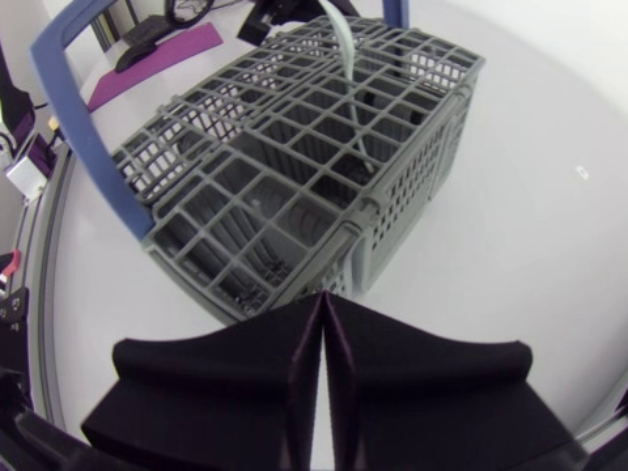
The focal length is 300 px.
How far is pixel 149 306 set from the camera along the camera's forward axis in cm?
22.6

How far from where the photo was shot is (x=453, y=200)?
238mm

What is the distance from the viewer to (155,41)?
2.058ft

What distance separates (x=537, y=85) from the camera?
12.61 inches

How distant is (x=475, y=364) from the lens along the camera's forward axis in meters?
0.04

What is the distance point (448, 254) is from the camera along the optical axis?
214mm

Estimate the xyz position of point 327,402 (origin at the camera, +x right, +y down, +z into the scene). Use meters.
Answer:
(0.008, 0.109, 0.173)

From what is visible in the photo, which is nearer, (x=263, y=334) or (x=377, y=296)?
(x=263, y=334)

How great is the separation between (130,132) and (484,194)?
47.5 centimetres

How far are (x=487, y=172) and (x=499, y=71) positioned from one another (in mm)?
243

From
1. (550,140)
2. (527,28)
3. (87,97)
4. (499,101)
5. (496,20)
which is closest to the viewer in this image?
(550,140)

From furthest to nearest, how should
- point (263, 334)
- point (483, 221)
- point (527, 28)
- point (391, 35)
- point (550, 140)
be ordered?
point (527, 28)
point (550, 140)
point (483, 221)
point (391, 35)
point (263, 334)

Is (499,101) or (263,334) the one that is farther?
(499,101)

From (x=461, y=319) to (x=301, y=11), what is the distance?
28.0 centimetres

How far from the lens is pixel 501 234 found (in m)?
0.21

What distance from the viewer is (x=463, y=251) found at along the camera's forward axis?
21.3 centimetres

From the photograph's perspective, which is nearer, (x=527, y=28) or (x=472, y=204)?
(x=472, y=204)

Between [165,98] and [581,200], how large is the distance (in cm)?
59.1

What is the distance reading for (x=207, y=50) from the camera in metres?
0.49

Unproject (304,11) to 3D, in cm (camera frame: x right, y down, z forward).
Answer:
(-1.1, -19.3, 20.4)

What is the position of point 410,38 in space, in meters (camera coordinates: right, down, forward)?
(0.065, -0.136, 0.165)

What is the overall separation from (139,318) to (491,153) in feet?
1.22
